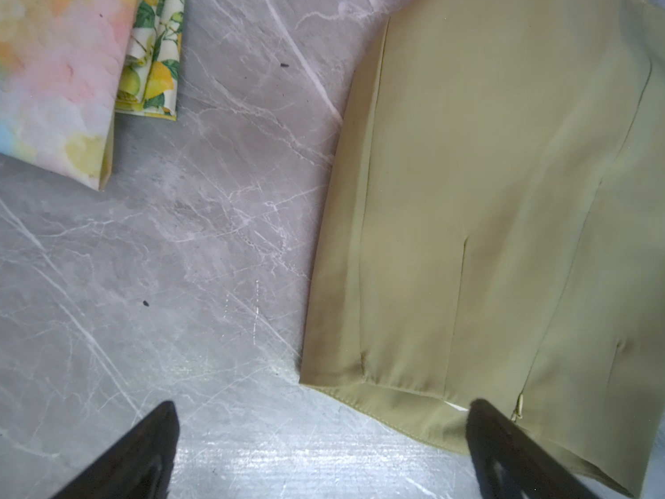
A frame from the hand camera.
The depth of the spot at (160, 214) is 0.186 m.
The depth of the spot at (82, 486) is 0.060 m.
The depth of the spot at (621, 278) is 0.254 m.
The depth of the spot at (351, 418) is 0.219 m.
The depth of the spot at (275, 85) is 0.203 m.
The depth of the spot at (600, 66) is 0.241 m.
